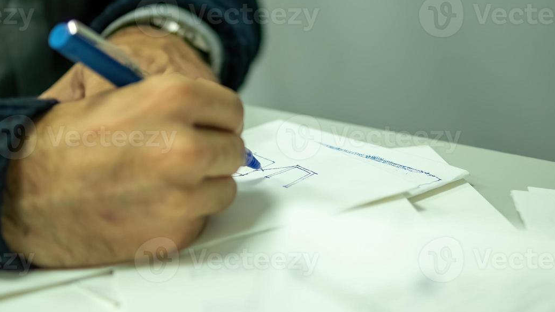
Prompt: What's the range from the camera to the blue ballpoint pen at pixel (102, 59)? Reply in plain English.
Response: 36.5 centimeters, roughly.

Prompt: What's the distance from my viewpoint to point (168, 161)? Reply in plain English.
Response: Around 33.4 centimeters.

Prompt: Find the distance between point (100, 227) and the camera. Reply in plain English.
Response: Maybe 33.7 centimeters.

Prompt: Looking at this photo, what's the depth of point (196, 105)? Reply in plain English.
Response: 35.2 centimeters from the camera.

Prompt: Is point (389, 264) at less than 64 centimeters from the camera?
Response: Yes.

